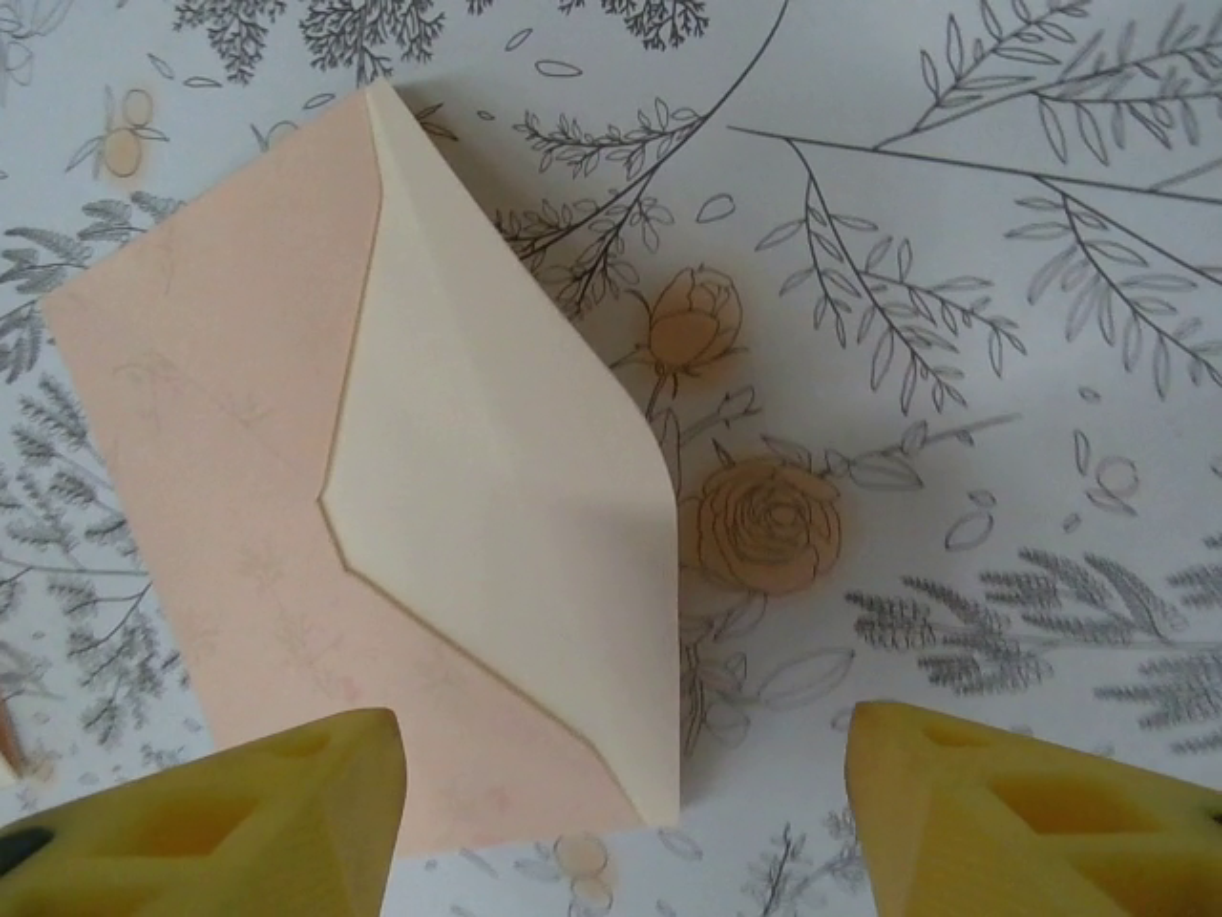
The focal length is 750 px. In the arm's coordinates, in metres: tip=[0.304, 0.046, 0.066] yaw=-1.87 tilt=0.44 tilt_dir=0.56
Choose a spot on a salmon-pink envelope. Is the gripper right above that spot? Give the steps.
Salmon-pink envelope: at (396, 495)
Where the gripper would land: (715, 600)
Offset right in the image ≈ -0.070 m
Offset up in the image ≈ 0.016 m
Image right, in the arm's axes = (cos(yaw), sin(yaw)) = (cos(-1.87), sin(-1.87)) = (-0.295, -0.956)
Image up, in the arm's axes = (-sin(yaw), cos(yaw)) = (0.956, -0.295)
Move = offset right × image right + offset up × image up = -0.070 × (-0.295, -0.956) + 0.016 × (0.956, -0.295) = (0.036, 0.062) m
Target = tip + move = (0.304, 0.046) + (0.036, 0.062) = (0.340, 0.108) m
Distance to move = √(0.036² + 0.062²) = 0.072 m
Lined up (within 0.02 m)? 0.072 ≥ 0.02, so no
